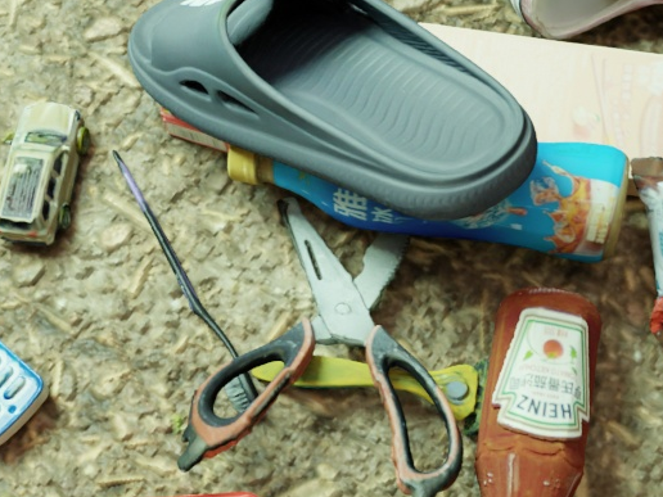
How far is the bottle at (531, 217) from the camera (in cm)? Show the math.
Edges: (229, 176), (625, 197)
Actual size across the line of sight ≈ 22.1 cm
Size in the image = √((625 − 229)² + (197 − 176)²) = 397 px
Focal length ≈ 1180 px
Distance from the camera = focal length × actual size / size in the image = 1180 × 22.1 / 397 = 65.7 cm
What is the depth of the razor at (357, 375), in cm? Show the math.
Edges: (252, 375), (481, 389)
Actual size across the line of sight ≈ 12.7 cm
Size in the image = √((481 − 252)² + (389 − 375)²) = 229 px
Distance from the camera = focal length × actual size / size in the image = 1180 × 12.7 / 229 = 65.4 cm
